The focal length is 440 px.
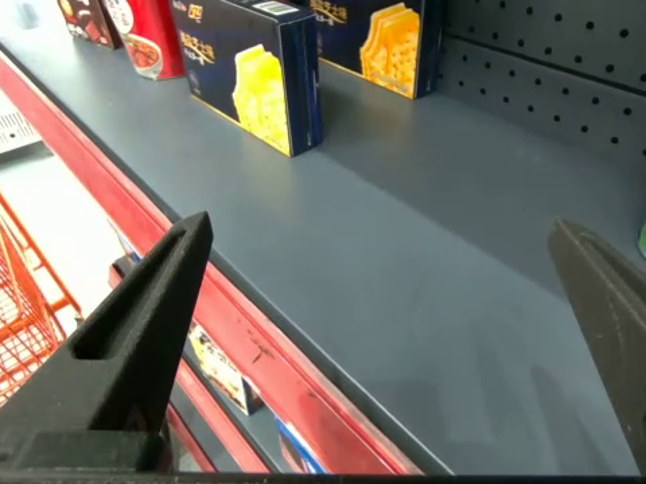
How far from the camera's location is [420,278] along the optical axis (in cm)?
27.4

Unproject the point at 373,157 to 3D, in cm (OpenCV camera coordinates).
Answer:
(4.3, -7.0, 36.8)

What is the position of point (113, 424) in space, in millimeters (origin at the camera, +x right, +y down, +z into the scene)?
(-33, 29, 73)

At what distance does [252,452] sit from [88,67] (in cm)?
51.2

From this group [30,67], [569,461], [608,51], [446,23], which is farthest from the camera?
[30,67]

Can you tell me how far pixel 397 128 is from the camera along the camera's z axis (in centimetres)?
40.0

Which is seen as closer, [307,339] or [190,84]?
[307,339]

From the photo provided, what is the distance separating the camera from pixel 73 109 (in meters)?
0.436

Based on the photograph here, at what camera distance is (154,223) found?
0.326m

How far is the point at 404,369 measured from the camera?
0.230 meters

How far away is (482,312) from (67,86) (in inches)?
18.29

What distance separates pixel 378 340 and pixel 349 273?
2.02 inches

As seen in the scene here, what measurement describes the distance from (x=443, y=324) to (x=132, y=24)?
410 millimetres

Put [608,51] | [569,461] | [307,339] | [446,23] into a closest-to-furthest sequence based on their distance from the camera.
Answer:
1. [569,461]
2. [307,339]
3. [608,51]
4. [446,23]

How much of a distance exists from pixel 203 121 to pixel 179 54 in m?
0.110

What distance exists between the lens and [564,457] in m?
0.195

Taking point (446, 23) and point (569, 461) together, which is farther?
point (446, 23)

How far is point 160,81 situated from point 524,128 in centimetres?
37.0

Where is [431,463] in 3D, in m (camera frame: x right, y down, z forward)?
(0.050, 0.101, 0.199)

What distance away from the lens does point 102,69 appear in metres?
0.503

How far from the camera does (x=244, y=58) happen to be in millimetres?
348

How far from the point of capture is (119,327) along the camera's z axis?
0.290 ft
